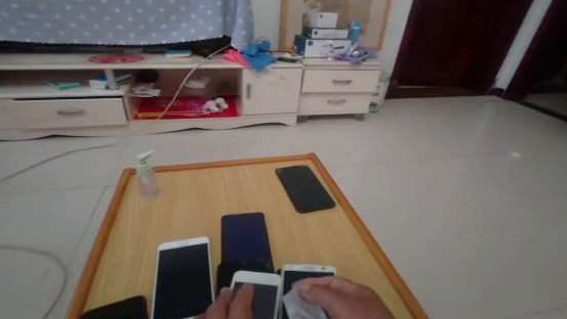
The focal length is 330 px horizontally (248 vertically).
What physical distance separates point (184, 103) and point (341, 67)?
965 millimetres

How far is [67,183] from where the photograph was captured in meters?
1.489

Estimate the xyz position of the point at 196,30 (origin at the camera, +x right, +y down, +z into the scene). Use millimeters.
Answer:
(-450, -873, 1540)

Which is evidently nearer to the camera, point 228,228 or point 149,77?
point 228,228

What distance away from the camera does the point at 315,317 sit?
1.296 feet

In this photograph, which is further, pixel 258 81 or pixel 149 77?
pixel 149 77

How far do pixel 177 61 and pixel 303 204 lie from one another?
1345 millimetres

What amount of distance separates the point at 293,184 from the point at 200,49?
1.381 m

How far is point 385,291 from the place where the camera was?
1.704 feet

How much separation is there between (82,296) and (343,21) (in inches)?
77.92

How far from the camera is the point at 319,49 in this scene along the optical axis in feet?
5.470

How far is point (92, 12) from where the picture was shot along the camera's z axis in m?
1.394

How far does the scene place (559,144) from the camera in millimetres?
2061

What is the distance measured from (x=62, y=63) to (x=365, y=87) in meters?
1.574

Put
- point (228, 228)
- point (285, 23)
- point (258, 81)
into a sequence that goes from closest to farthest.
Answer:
point (228, 228), point (258, 81), point (285, 23)

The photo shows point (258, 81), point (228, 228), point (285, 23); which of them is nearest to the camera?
point (228, 228)

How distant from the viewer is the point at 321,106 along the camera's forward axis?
1867 millimetres

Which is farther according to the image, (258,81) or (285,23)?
(285,23)

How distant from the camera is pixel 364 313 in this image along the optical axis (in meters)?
0.366

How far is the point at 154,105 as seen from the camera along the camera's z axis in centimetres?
187.7

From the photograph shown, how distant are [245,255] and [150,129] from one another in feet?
4.737

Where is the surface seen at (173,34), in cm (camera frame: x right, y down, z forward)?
(-56.6, -83.9, 153.6)

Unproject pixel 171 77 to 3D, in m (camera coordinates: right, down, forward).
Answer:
(-0.678, -0.650, 1.883)
